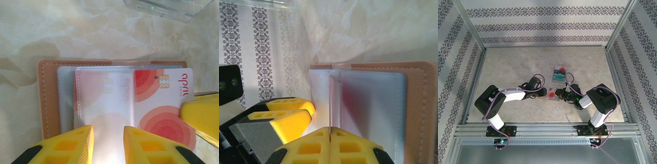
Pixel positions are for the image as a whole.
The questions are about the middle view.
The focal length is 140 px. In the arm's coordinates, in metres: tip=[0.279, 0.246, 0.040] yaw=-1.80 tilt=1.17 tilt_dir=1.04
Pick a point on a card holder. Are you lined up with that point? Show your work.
Card holder: at (417, 102)
Spot straight below the gripper: (358, 127)
Error right in the picture ≈ 0.041 m
Error up in the picture ≈ 0.032 m
Picture right, in the arm's axes = (cos(yaw), sin(yaw)) = (cos(-1.80), sin(-1.80)) = (-0.227, -0.974)
Picture up, in the arm's axes = (-sin(yaw), cos(yaw)) = (0.974, -0.227)
Move = error right · picture right + error up · picture up = 0.041 · (-0.227, -0.974) + 0.032 · (0.974, -0.227) = (0.022, -0.047) m
Goal = tip + move = (0.279, 0.246) + (0.022, -0.047) = (0.301, 0.199) m
Distance to move = √(0.022² + (-0.047)²) = 0.052 m
Lined up (within 0.02 m)? 0.052 ≥ 0.02, so no
